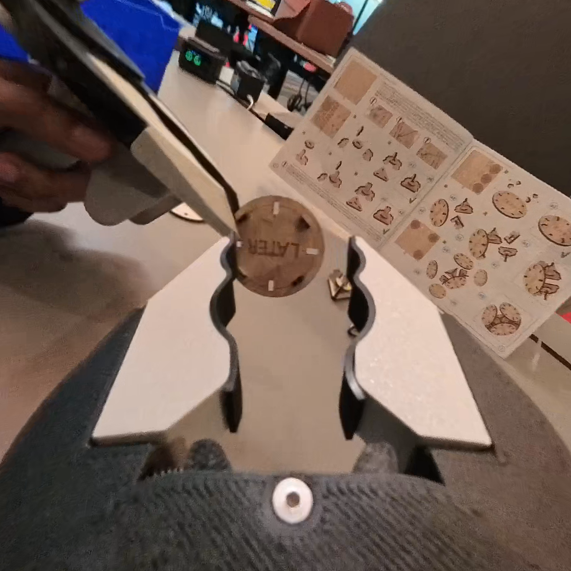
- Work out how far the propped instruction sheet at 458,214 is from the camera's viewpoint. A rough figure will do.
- ~37 cm
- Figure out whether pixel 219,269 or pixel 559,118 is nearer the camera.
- Pixel 219,269
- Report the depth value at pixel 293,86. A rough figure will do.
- ~356 cm
